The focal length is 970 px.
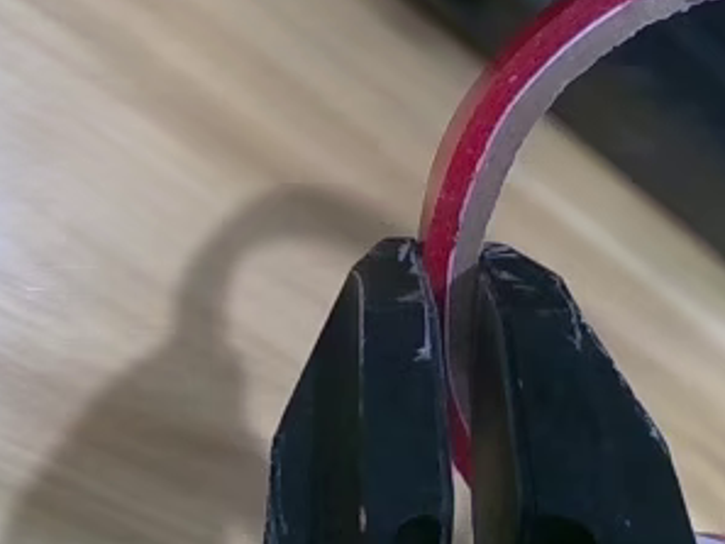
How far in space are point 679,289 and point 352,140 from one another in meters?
0.12

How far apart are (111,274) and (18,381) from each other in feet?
0.08

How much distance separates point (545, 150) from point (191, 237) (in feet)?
0.35

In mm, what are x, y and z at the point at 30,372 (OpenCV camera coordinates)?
(-58, 17, 170)

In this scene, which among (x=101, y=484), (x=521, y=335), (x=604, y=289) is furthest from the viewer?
(x=604, y=289)

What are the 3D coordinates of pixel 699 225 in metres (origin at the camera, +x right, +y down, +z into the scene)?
(0.096, -0.013, 0.277)

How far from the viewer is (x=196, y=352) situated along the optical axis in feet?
0.62

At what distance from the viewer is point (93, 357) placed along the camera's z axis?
176 mm

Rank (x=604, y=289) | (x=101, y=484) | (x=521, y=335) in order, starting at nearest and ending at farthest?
(x=521, y=335)
(x=101, y=484)
(x=604, y=289)

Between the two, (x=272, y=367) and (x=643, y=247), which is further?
(x=643, y=247)

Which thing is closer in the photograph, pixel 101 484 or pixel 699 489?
pixel 101 484

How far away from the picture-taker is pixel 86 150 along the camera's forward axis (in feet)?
0.59

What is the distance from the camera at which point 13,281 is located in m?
0.17

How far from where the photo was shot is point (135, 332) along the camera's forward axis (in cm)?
18.1

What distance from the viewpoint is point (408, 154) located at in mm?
225

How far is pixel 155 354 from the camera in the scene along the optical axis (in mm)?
183

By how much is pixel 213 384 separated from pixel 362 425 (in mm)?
104

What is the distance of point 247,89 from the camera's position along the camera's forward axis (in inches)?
7.96

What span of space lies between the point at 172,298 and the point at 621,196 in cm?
14.0

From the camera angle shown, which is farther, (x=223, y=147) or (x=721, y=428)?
(x=721, y=428)

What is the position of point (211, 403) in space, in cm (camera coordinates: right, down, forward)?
(-2.9, 2.5, 18.8)

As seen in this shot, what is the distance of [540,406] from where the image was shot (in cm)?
9.3
